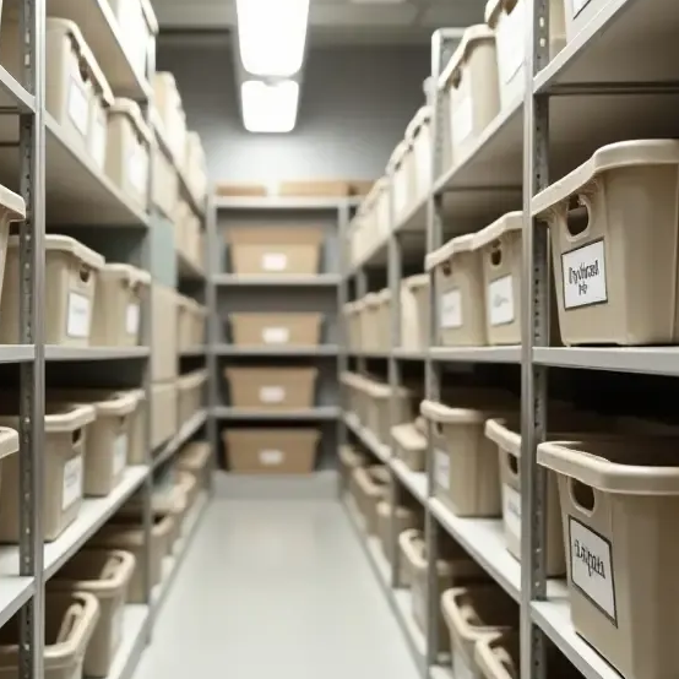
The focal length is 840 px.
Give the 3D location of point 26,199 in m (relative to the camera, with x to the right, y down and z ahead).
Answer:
(-0.54, -0.24, 1.41)

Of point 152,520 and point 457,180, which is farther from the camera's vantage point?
point 152,520

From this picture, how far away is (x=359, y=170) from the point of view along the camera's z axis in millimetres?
5628

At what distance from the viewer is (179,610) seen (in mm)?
2863

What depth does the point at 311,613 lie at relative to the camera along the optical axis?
2.88 m

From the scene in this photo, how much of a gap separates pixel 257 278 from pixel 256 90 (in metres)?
1.14

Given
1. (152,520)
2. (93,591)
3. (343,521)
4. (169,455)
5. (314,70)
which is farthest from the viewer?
(314,70)

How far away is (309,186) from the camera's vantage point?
5.24 metres

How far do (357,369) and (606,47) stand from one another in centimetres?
403

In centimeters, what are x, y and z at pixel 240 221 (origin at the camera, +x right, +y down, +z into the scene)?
(-66, -78, 557)

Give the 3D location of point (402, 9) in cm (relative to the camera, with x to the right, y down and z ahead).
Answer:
(35, -187, 489)

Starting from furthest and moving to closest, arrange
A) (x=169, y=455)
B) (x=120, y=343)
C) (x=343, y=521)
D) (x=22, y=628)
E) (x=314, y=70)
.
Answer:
(x=314, y=70) > (x=343, y=521) > (x=169, y=455) > (x=120, y=343) > (x=22, y=628)

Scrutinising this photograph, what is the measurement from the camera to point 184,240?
157 inches

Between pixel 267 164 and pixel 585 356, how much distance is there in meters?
4.60

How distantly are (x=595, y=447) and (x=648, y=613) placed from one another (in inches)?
16.4

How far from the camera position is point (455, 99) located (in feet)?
7.21

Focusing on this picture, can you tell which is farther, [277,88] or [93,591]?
[277,88]

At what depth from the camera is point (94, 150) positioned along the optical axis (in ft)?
6.57

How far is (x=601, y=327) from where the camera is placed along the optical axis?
1.21 m

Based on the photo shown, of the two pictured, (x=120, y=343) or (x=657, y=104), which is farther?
(x=120, y=343)

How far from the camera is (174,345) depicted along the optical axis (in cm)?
345

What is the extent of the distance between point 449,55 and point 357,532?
2.39 meters

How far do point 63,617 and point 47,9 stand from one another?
1451mm
